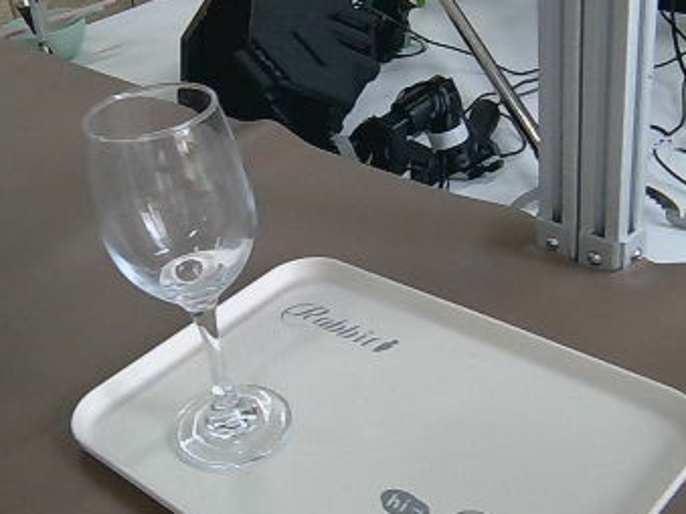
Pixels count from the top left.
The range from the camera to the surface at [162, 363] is 586 millimetres.
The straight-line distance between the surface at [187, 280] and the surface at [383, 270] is 233 millimetres.
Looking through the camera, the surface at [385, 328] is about 594 millimetres away.
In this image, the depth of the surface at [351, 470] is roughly 494 millimetres.
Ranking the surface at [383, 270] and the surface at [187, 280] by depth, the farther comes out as the surface at [383, 270].
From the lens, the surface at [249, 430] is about 523 millimetres away.
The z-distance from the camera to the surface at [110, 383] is 562 millimetres.
